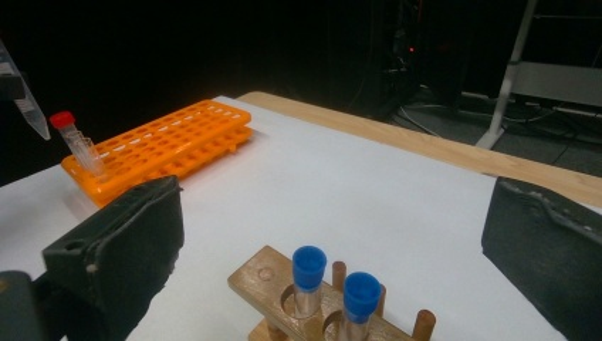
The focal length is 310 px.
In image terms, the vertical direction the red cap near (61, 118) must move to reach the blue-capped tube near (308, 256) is down.
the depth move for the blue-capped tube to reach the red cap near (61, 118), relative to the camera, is farther
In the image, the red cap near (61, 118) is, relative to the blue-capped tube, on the left.
